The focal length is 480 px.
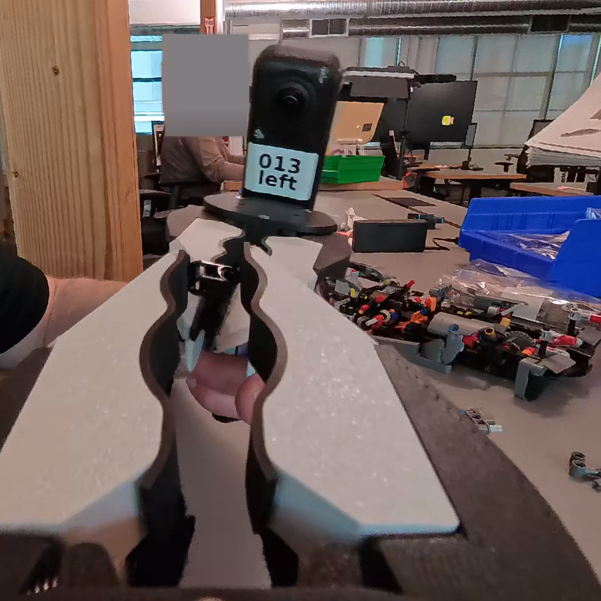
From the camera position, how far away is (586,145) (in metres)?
0.51

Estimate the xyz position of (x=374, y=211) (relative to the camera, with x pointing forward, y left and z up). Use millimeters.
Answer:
(1448, -193, 256)

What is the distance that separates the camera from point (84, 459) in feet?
0.22

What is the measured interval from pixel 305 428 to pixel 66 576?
0.131 feet

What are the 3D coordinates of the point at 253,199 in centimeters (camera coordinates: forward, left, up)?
(28.3, 3.1, 6.0)

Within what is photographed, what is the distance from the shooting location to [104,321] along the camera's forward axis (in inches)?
3.70

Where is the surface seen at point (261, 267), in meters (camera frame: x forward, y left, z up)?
(0.121, 0.011, 0.008)

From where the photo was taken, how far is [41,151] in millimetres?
670

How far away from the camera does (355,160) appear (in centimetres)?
198.8

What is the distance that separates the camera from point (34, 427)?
70 millimetres

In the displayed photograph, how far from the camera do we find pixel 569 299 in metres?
0.59

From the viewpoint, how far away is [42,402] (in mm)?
74

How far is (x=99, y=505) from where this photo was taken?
0.06m
